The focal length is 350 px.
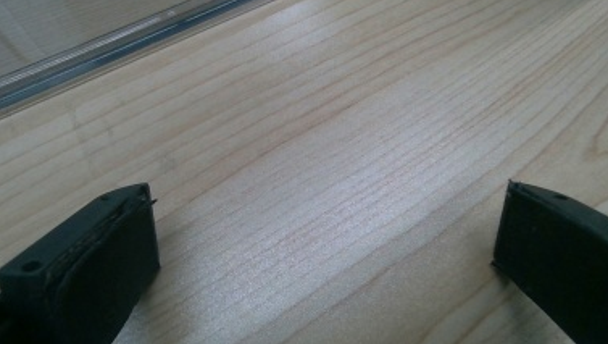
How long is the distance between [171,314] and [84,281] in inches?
1.36

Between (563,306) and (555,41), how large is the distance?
4.30 inches

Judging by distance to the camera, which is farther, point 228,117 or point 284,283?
point 228,117

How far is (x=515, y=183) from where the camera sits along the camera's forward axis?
80 mm

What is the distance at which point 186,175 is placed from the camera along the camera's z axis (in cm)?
10.6

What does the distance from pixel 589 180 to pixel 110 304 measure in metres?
0.134

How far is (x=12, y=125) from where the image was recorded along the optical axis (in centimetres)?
11.2

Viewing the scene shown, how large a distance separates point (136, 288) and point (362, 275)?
5.6cm

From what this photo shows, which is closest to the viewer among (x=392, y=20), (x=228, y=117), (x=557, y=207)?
(x=557, y=207)

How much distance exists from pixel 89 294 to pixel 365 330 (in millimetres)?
63

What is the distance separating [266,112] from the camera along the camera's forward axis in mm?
118

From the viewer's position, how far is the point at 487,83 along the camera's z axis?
0.413 feet

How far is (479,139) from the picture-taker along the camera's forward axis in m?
0.115

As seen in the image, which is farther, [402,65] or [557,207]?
[402,65]

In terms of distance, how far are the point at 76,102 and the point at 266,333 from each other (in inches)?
3.91

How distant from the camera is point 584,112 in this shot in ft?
0.397

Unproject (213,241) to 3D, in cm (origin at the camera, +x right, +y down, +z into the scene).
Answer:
(-2.5, 2.0, 9.7)

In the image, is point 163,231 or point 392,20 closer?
point 163,231

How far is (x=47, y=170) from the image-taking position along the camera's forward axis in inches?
4.13

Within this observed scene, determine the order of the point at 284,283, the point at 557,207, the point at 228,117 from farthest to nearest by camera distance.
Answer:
the point at 228,117 → the point at 284,283 → the point at 557,207

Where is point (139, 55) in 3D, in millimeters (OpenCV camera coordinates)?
(-61, -43, 127)

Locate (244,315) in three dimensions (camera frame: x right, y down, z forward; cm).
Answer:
(-1.5, 3.7, 8.8)

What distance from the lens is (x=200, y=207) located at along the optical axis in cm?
10.1
